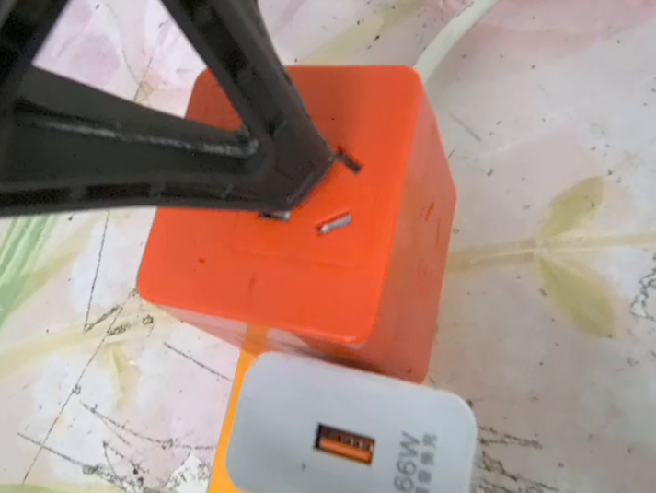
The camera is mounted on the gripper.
Query: Okay, the spot at x=258, y=93 versus the red cube adapter seen at x=304, y=253: which one's closer to the camera? Reply in plain English.
Result: Closer: the spot at x=258, y=93
Query: Please give distance of the red cube adapter seen at x=304, y=253 from the white charger seen at x=355, y=449. Reply in plain English.
Result: It's about 0.041 m.
Query: camera to the spot at x=429, y=153 distance pls
Reply in plain English.
Result: That's 0.166 m.
Query: Between the white charger seen at x=355, y=449 and the spot at x=626, y=187, what's closest to the camera? Reply in plain English.
Result: The white charger seen at x=355, y=449 is the nearer one.
Query: I want to know how far the spot at x=624, y=471 is from the camera. Reply in plain English.
Result: That's 0.189 m.
Query: Work out how far the spot at x=429, y=153 is from the spot at x=400, y=220. Reply in plain English.
Result: Roughly 0.028 m in a straight line.
